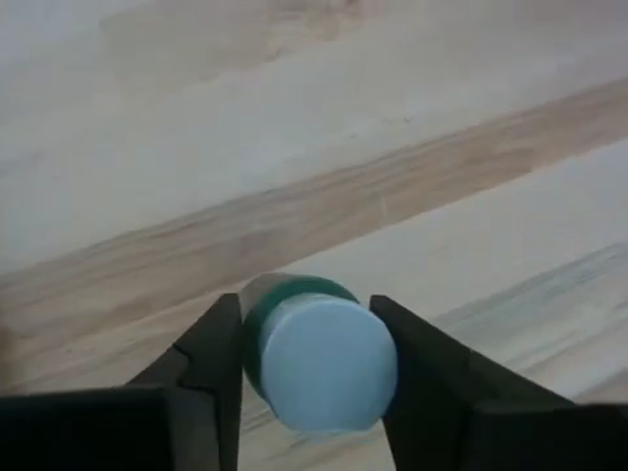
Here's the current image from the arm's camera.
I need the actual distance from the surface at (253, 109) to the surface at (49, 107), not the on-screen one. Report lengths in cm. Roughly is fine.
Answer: It comes to 8cm.
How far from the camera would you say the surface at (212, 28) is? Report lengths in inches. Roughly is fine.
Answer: It's 7in away.
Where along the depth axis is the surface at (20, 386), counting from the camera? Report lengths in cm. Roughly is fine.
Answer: About 16cm from the camera.
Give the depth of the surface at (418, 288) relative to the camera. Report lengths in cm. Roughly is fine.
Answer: The depth is 18cm.
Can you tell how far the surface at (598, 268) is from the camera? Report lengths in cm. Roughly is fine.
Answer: Approximately 20cm.
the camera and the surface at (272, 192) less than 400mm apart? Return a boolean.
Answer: True
